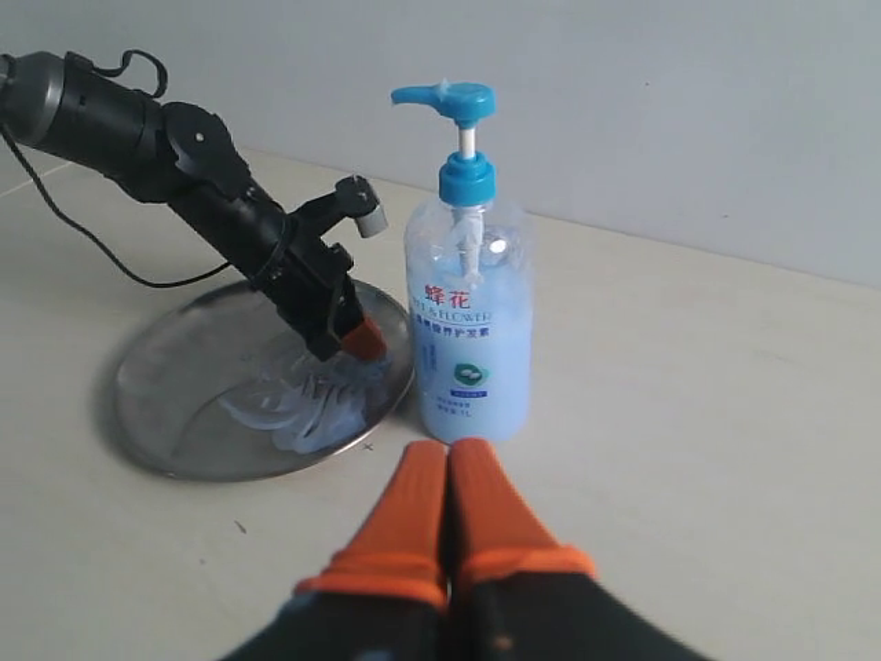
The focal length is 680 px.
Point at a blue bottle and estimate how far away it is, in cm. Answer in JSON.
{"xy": [470, 240], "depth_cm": 42.1}
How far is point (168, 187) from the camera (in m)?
0.437
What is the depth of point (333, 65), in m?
0.805
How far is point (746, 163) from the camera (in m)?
0.637
